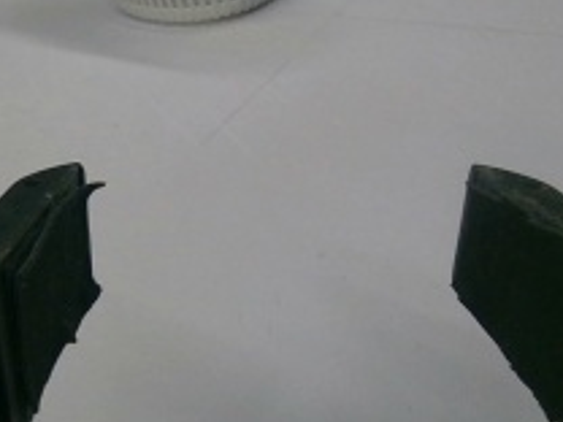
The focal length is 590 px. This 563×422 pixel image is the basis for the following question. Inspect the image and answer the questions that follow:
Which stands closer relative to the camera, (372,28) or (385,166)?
(385,166)

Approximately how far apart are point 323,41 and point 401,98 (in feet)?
0.235

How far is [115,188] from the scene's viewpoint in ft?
0.774

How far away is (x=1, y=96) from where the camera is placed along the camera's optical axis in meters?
0.310

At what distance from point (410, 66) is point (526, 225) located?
0.683ft

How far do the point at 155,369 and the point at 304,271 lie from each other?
0.056m

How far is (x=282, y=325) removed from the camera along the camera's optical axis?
17.7 centimetres

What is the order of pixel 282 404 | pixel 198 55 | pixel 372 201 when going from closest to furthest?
pixel 282 404 → pixel 372 201 → pixel 198 55

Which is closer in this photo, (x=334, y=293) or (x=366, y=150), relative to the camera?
(x=334, y=293)

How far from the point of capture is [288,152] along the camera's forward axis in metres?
0.241

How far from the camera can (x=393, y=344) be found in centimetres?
16.9

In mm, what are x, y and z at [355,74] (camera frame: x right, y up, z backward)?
(35, 65, -282)

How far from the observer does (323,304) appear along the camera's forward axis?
0.181 meters

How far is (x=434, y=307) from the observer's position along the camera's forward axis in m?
0.177

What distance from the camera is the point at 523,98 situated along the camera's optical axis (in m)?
0.250

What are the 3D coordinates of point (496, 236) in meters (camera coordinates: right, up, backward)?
(0.033, -0.004, -0.094)

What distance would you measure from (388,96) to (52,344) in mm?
211

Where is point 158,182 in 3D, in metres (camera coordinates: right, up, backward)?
(-0.050, 0.012, -0.236)

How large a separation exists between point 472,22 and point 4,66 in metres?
0.266

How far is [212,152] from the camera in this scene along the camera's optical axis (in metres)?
0.247

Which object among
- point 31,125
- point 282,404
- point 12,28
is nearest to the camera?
point 282,404

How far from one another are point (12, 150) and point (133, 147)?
2.44 inches

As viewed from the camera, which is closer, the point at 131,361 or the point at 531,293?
the point at 531,293
